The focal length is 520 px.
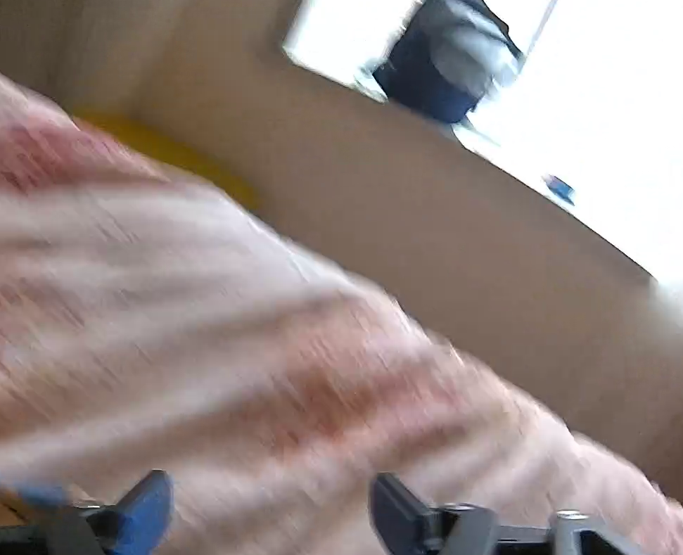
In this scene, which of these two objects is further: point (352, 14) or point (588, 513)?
point (352, 14)

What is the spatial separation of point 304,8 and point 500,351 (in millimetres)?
1100

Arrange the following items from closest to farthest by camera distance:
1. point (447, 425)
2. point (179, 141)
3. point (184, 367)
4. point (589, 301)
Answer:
point (184, 367) < point (447, 425) < point (589, 301) < point (179, 141)

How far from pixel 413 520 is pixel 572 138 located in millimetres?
1725

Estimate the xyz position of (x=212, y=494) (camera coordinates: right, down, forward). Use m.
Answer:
(-0.044, 0.075, 0.168)

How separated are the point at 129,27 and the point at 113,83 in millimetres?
185

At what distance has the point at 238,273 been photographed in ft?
0.888

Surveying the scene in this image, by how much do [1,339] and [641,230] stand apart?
70.49 inches

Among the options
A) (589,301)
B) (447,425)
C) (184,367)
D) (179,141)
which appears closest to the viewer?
(184,367)

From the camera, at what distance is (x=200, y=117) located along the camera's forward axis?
5.010 feet

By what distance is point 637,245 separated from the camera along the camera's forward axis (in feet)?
5.117

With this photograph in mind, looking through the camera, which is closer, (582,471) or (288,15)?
(582,471)

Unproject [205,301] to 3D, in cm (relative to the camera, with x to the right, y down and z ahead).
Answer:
(-6.4, 1.1, 24.3)

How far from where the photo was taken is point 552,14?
1483mm

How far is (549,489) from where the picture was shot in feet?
0.764

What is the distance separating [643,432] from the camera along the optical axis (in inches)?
48.18

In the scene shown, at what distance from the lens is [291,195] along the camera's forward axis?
149.9 cm

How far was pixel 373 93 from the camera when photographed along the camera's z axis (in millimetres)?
1466

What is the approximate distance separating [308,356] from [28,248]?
5.70 inches

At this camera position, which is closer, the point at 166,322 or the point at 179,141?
the point at 166,322

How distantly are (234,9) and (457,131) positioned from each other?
75.1 centimetres

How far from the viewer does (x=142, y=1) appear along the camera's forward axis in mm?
1354

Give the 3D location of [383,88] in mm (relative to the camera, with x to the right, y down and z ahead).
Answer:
(137, -580, 1542)
